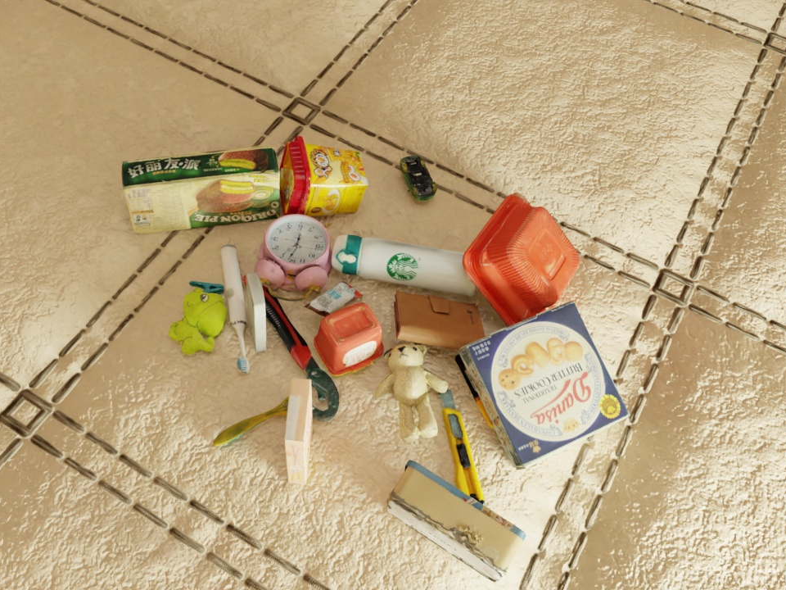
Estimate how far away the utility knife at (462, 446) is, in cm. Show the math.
Edges: (445, 391), (473, 498)
True span across the line of sight ≈ 15.1 cm
Span in pixels = √((473 - 445)² + (498 - 391)²) = 111 px
Focal length ≈ 750 px
Depth = focal length · true span / span in pixels = 750 · 15.1 / 111 = 102.0 cm
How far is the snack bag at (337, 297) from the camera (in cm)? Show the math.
Edges: (313, 311), (353, 287)
True span across the line of sight ≈ 7.1 cm
Span in pixels = √((353 - 313)² + (311 - 287)²) = 47 px
Depth = focal length · true span / span in pixels = 750 · 7.1 / 47 = 113.3 cm
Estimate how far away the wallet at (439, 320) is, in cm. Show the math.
Edges: (394, 315), (484, 330)
True span across the line of sight ≈ 13.4 cm
Span in pixels = √((484 - 394)² + (330 - 315)²) = 91 px
Depth = focal length · true span / span in pixels = 750 · 13.4 / 91 = 110.4 cm
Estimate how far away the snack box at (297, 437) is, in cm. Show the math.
Edges: (302, 378), (294, 483)
True span across the line of sight ≈ 13.5 cm
Span in pixels = √((302 - 294)² + (483 - 378)²) = 105 px
Depth = focal length · true span / span in pixels = 750 · 13.5 / 105 = 96.4 cm
